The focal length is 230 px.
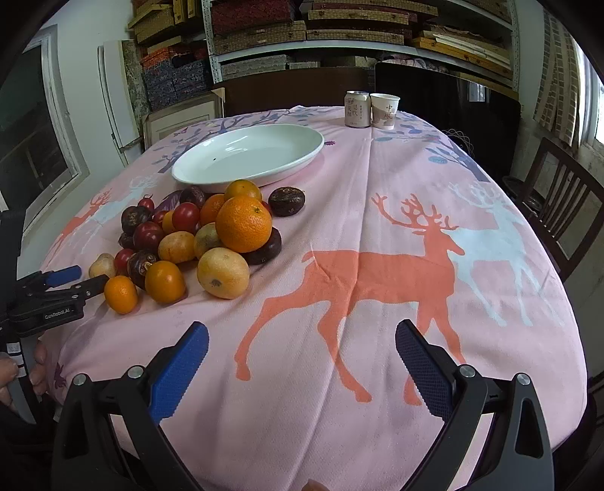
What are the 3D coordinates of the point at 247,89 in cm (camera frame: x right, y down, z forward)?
(-32.6, -97.4, 106.3)

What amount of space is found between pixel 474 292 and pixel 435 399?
0.14 meters

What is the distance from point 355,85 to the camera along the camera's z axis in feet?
3.25

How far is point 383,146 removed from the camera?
38.4cm

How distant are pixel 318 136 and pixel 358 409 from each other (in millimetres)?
380

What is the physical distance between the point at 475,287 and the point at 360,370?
0.13 m

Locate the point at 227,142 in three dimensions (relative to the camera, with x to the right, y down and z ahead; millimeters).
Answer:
(-158, -237, 420)

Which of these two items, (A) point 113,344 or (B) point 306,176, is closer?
(A) point 113,344

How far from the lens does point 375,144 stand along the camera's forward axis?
0.40 metres

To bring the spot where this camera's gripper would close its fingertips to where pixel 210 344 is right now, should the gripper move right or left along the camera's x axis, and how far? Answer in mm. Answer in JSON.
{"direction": "left", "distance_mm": 69}

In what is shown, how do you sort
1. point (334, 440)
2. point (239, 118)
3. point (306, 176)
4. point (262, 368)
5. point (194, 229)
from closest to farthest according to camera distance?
point (334, 440), point (262, 368), point (194, 229), point (306, 176), point (239, 118)

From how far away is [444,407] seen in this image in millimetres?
56

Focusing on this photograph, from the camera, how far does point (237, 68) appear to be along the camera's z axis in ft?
3.31

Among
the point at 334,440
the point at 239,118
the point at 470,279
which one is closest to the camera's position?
the point at 334,440

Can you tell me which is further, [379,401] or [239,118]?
[239,118]

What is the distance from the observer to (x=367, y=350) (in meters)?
0.14

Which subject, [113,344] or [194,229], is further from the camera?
[194,229]

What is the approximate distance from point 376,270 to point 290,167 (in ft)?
0.56

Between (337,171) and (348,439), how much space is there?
321 millimetres

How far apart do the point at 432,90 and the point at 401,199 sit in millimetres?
2576

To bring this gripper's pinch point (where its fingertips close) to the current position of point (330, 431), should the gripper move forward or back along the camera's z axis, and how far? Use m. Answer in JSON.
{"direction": "back", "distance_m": 0.024}

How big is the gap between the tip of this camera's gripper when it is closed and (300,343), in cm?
3.0

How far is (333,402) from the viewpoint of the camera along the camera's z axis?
119mm

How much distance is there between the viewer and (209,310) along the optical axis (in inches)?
6.85

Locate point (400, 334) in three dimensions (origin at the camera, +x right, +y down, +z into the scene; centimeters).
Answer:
(4.8, 3.8, 10.4)

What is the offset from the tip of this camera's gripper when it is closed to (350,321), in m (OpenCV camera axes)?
(0.032, 0.008, 0.029)

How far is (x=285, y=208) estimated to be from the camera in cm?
25.2
